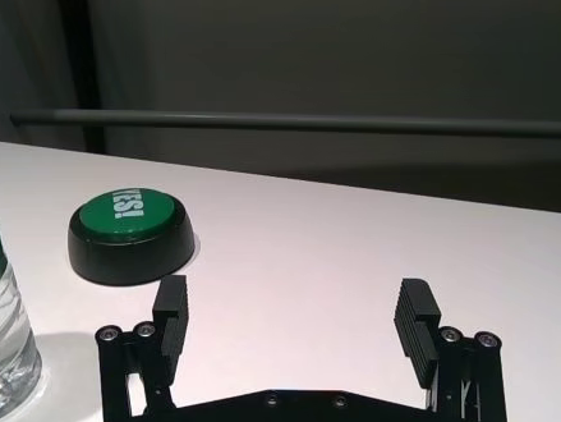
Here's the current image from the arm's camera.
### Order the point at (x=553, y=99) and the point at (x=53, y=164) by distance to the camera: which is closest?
point at (x=53, y=164)

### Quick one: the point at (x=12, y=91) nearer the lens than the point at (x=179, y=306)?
No

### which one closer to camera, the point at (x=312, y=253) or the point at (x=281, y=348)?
point at (x=281, y=348)

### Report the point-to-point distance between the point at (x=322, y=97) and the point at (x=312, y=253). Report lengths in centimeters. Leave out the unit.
64.3

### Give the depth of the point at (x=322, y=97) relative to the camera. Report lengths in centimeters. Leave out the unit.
95.5

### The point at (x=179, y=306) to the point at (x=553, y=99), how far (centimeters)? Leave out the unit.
94.2

